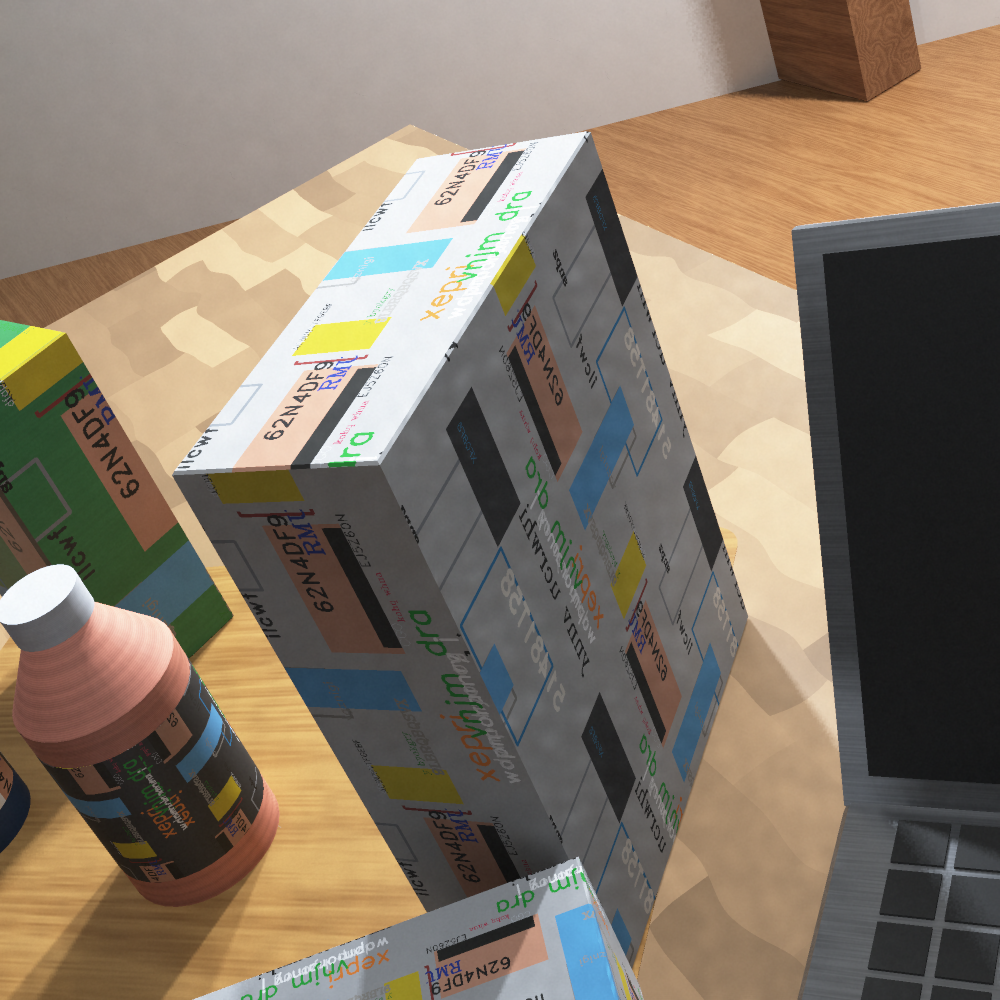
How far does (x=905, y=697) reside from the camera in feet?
1.521

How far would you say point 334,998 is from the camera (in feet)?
1.373

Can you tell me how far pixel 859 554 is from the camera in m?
0.460

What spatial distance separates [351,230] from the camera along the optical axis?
100.9 cm

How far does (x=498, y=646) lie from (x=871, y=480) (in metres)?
0.133

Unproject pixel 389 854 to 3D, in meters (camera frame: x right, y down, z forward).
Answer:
(-0.041, 0.130, 0.547)

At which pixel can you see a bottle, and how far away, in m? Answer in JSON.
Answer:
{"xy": [135, 741], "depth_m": 0.516}

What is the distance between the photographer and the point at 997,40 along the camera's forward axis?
2.545m

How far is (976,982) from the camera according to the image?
41.7cm

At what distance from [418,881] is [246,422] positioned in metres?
0.170

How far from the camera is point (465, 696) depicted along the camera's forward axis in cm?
40.0

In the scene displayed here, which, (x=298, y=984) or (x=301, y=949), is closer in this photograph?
(x=298, y=984)

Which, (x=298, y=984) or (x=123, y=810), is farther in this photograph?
(x=123, y=810)

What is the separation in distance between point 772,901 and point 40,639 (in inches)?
10.12

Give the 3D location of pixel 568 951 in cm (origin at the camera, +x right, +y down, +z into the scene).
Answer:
(1.9, 12.2, 40.4)

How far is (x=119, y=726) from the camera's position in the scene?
511 millimetres

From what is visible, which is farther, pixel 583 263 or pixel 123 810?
pixel 123 810

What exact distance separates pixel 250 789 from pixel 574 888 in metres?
0.183
